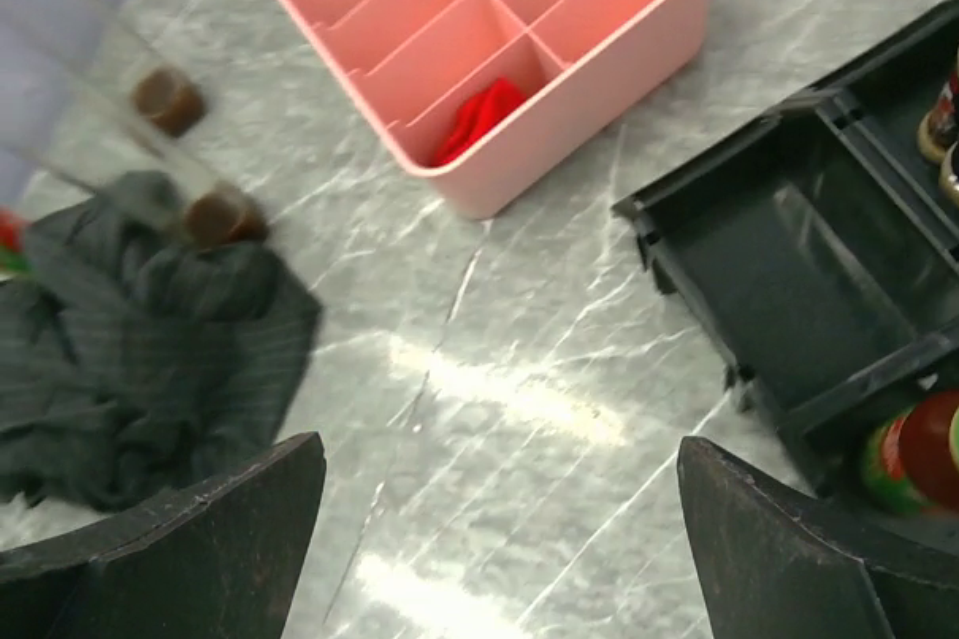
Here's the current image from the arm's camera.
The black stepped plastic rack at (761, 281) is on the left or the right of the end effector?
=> Right.
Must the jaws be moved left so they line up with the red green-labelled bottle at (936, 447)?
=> No.
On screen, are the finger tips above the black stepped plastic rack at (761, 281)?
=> No.
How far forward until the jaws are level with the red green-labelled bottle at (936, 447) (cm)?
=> About 5.0 centimeters.
